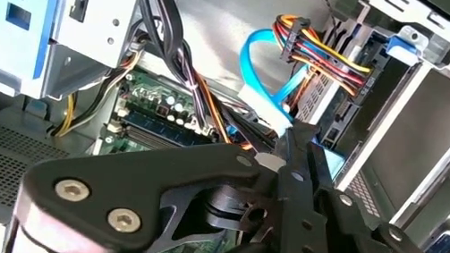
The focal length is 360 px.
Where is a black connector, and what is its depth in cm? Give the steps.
Pixel: (301, 23)
Endpoints: (283, 59), (304, 18)
Span in the image = √((304 - 283)² + (59 - 18)²) = 46 px
Actual span ≈ 2.4 cm
Depth = focal length × actual span / span in the image = 360 × 2.4 / 46 = 18.8 cm
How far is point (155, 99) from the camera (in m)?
0.346
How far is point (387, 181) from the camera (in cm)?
30.4
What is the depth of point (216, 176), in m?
0.100
